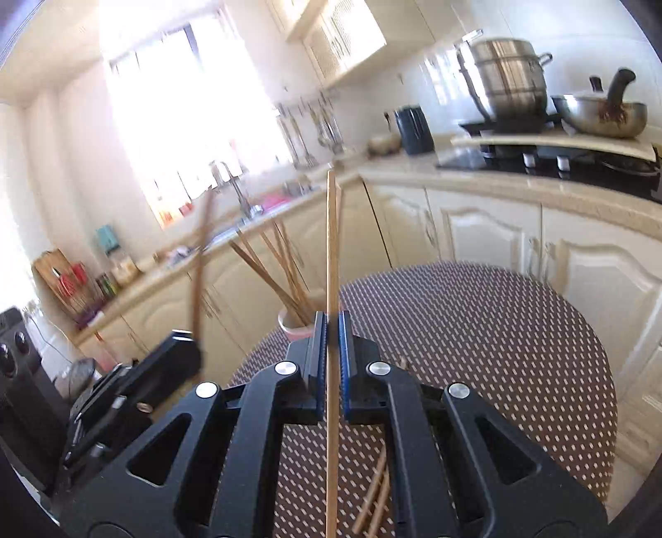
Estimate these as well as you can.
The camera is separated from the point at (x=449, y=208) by 69.1 centimeters.
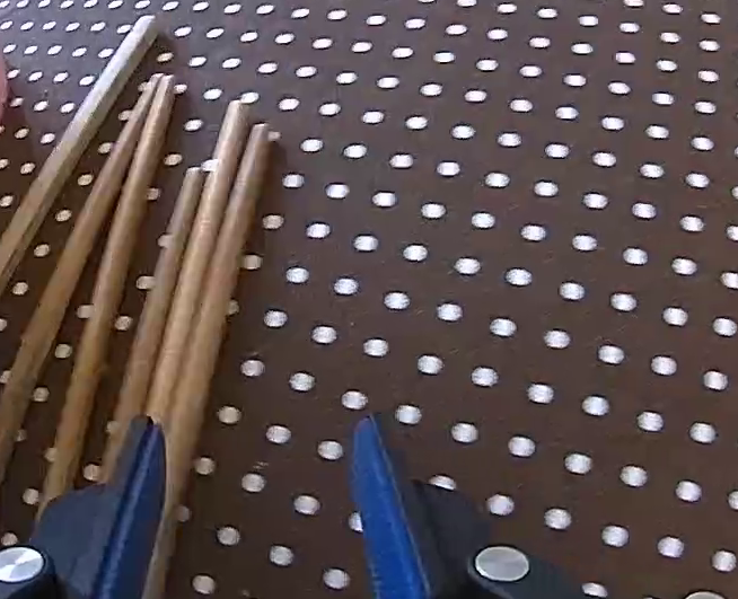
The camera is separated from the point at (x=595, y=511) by 12.5 centimeters.
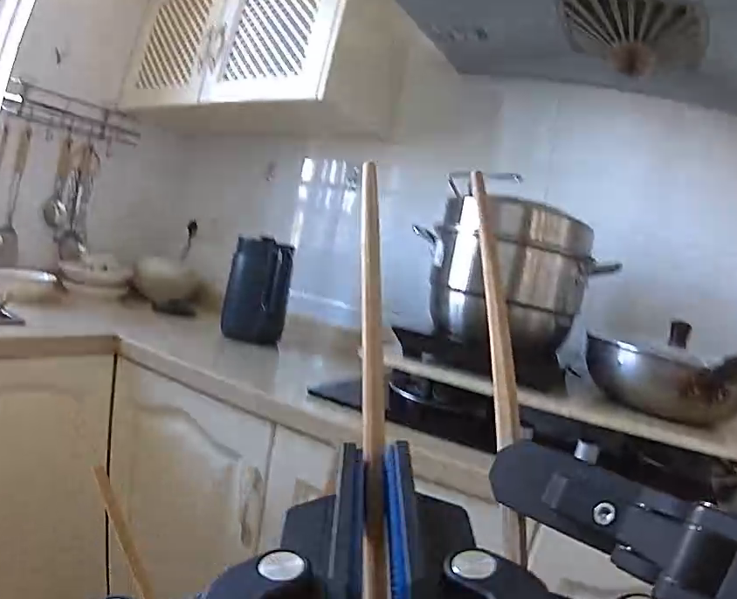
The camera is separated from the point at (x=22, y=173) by 117.8 centimeters.
